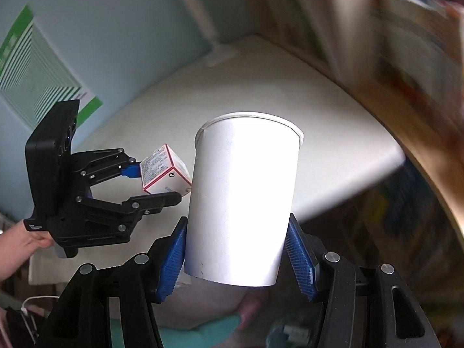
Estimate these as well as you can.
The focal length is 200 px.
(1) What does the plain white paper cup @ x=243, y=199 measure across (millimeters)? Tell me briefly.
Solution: The plain white paper cup @ x=243, y=199 has a width of 56 mm.
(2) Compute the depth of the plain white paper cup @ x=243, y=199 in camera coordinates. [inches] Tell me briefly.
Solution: Looking through the camera, the plain white paper cup @ x=243, y=199 is about 3.7 in away.
